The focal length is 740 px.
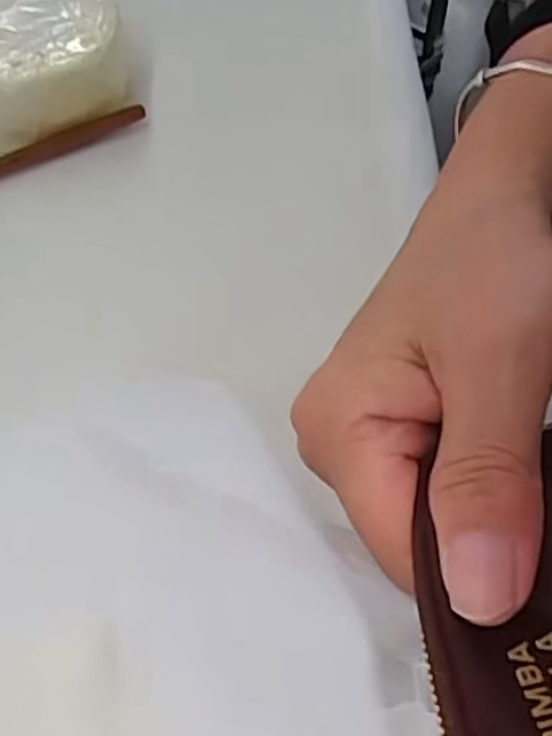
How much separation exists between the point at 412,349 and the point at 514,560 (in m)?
0.050

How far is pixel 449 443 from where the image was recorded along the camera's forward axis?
157 mm

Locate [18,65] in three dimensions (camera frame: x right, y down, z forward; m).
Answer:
(-0.107, -0.125, 0.312)

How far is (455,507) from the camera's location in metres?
0.152

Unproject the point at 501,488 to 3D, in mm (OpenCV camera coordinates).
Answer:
(45, 24, 150)

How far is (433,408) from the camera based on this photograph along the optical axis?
0.558ft

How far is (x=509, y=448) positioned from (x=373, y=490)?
3.1 centimetres

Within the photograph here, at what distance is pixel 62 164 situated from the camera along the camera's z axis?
34.4 cm

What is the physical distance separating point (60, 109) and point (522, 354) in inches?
9.98

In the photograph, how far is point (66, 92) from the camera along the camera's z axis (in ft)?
1.068

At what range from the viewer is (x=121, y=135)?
0.349m

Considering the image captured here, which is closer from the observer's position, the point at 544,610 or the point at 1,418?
the point at 544,610

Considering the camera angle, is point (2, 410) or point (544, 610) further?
point (2, 410)

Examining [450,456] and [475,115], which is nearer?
[450,456]

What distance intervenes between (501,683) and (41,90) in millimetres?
288

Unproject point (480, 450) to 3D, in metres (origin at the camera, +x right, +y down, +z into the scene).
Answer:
(0.041, 0.017, 0.153)

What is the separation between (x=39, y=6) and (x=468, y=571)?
1.028 feet

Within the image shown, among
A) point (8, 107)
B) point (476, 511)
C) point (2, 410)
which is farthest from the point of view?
point (2, 410)

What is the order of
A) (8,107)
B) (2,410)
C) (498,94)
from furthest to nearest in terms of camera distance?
(2,410), (8,107), (498,94)

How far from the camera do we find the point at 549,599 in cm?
15.2

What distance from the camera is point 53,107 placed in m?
0.326

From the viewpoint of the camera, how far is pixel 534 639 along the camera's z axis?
0.148m
